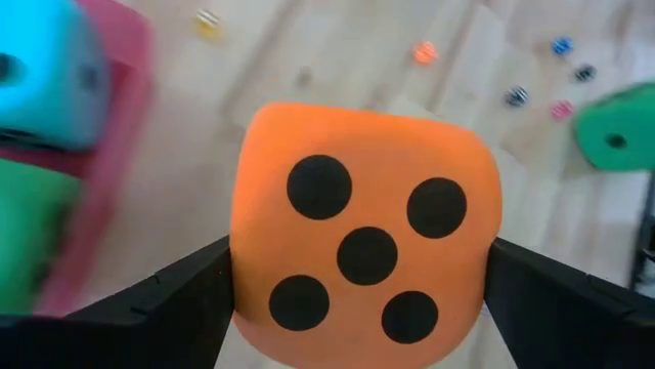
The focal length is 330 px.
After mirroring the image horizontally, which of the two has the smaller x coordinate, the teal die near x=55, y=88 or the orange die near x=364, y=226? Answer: the orange die
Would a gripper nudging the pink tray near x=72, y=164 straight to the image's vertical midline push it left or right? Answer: right
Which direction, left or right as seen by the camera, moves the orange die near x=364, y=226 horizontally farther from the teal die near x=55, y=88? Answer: right
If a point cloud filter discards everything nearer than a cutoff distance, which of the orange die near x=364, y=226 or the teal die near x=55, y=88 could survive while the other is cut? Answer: the teal die
